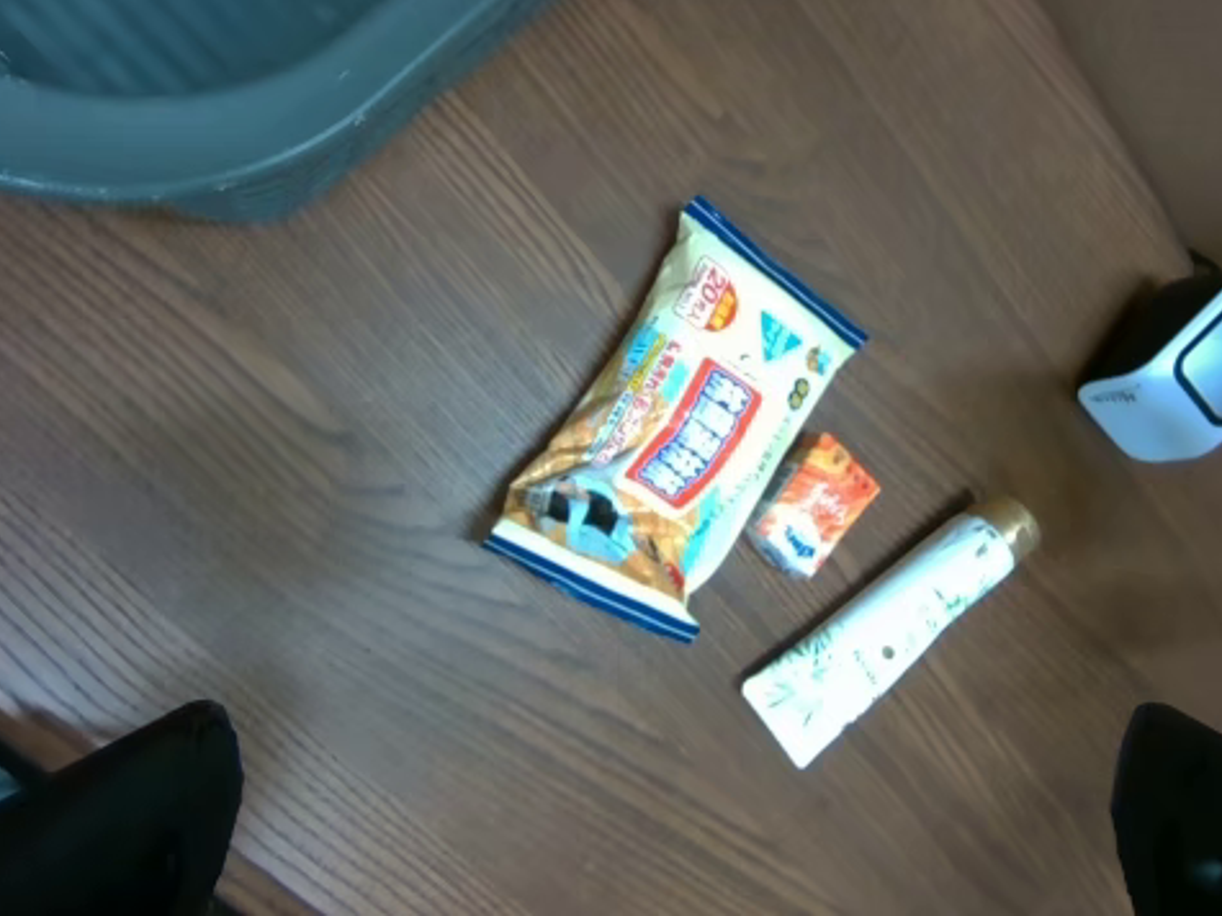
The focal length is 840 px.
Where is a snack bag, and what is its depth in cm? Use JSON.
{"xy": [634, 495], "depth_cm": 46.1}
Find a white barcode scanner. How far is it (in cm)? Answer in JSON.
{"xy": [1205, 348], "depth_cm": 54.9}
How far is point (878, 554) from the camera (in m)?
0.55
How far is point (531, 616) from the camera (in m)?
0.46
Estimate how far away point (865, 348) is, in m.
0.54
